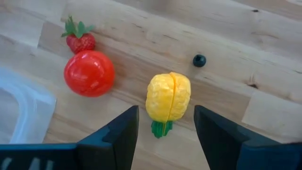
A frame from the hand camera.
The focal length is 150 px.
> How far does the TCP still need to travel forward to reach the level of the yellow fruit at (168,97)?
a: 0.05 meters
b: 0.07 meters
a
